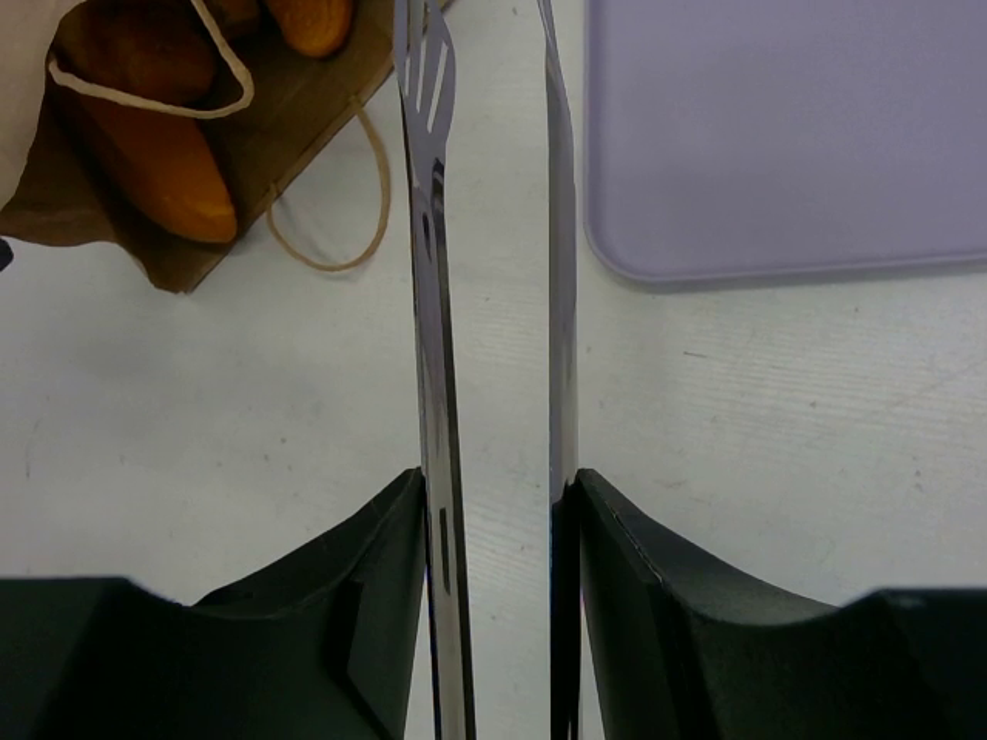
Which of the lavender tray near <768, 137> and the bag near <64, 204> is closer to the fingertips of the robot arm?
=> the lavender tray
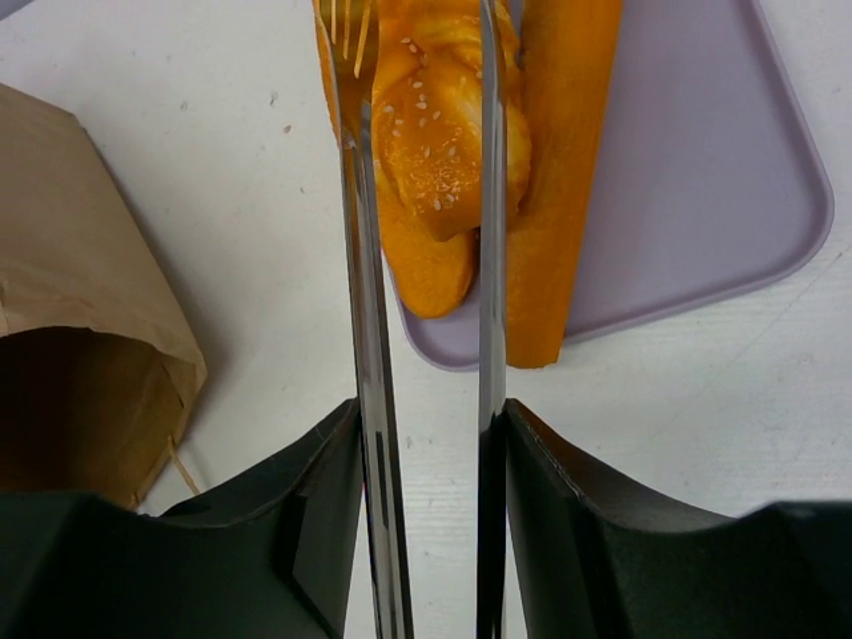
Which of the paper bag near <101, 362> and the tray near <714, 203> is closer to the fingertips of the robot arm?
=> the tray
